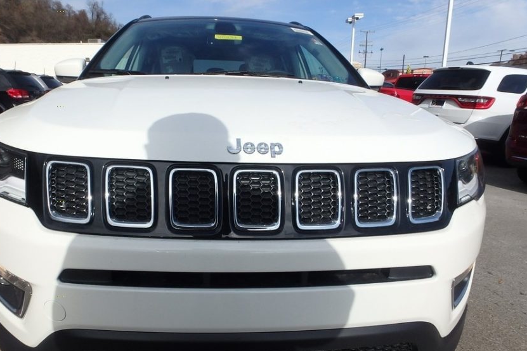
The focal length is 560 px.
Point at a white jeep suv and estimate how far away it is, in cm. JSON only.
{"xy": [226, 222], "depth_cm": 181.2}
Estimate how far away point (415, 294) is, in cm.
187.4
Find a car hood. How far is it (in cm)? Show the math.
Pixel: (228, 120)
Endpoints: (0, 116), (472, 139)
Size in pixels = sqrt((472 - 0)**2 + (139 - 116)**2) = 473 px
True size ~ 165.9 cm
Depth = focal length * true size / size in pixels = 560 * 165.9 / 473 = 196.4 cm
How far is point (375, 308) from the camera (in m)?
1.85
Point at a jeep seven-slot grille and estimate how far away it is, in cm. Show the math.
Pixel: (245, 199)
Endpoints: (32, 205), (444, 199)
Size in pixels = sqrt((444 - 32)**2 + (205 - 199)**2) = 412 px
True size ~ 134.0 cm
Depth = focal length * true size / size in pixels = 560 * 134.0 / 412 = 182.1 cm
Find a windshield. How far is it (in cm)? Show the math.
Pixel: (221, 51)
Endpoints: (101, 52), (347, 62)
Size in pixels = sqrt((347 - 101)**2 + (62 - 52)**2) = 246 px
True size ~ 142.5 cm
Depth = focal length * true size / size in pixels = 560 * 142.5 / 246 = 324.4 cm
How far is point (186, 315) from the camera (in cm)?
177.6
